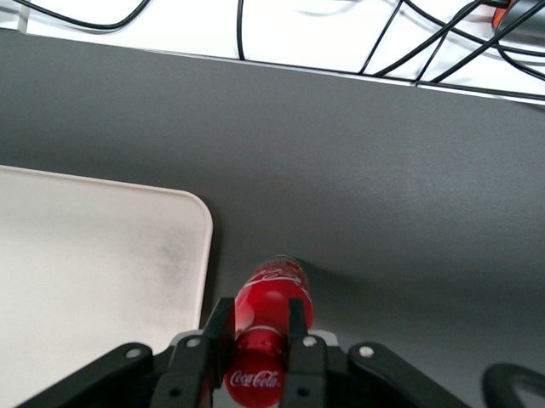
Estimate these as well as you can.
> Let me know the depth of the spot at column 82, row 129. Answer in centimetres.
roughly 32.6 cm
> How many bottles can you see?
One bottle
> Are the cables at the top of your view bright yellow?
No, the cables are black.
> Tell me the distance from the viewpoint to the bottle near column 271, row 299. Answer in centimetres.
roughly 17.5 cm
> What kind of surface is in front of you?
A plain dark grey surface
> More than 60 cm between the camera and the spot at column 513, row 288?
no
